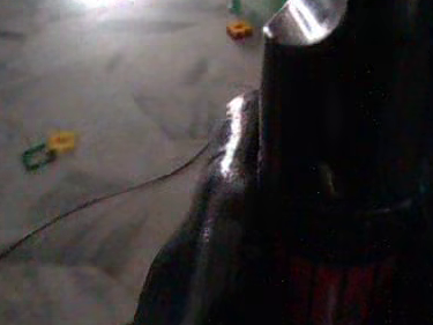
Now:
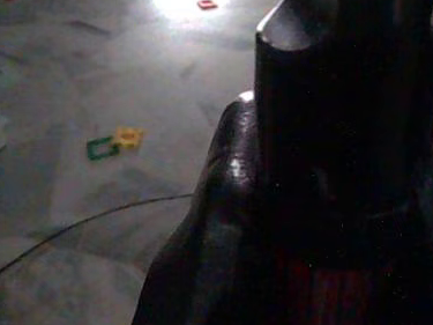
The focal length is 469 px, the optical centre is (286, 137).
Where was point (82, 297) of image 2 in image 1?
[46, 307]
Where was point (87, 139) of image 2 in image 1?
[20, 150]
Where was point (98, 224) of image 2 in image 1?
[49, 233]
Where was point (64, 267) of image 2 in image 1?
[21, 282]
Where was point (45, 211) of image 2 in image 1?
out of view
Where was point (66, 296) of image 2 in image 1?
[29, 309]
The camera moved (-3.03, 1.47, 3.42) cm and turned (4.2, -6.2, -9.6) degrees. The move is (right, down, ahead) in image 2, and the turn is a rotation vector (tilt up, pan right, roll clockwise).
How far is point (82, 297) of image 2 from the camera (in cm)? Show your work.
Match in image 1: (46, 307)
Lens distortion: small
Without the rotation = (46, 307) rotated by (-4.2, 6.2, 9.6) degrees = (75, 299)
Shift in x = 75 - 82 = -7 px, too small to triangulate
Depth: about 88.1 cm
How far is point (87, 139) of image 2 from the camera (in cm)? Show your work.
Match in image 1: (20, 150)
Lens distortion: small
Without the rotation = (20, 150) rotated by (-4.2, 6.2, 9.6) degrees = (82, 145)
Shift in y = 145 - 139 = 6 px, too small to triangulate
Depth: about 121.1 cm
